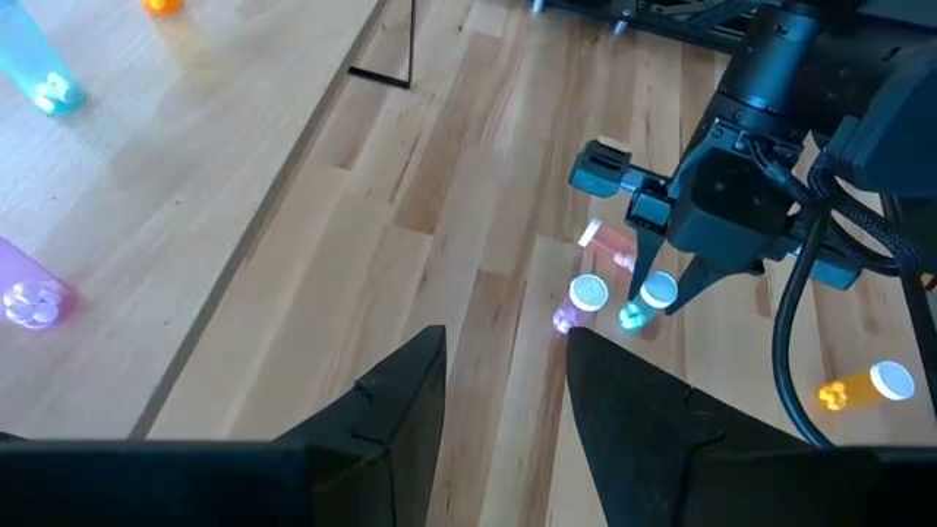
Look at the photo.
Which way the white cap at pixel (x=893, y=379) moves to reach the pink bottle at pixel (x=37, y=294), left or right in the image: left.
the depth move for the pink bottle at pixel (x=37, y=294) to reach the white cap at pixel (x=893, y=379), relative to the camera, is farther
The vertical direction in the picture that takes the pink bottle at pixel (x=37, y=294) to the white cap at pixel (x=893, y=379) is down.
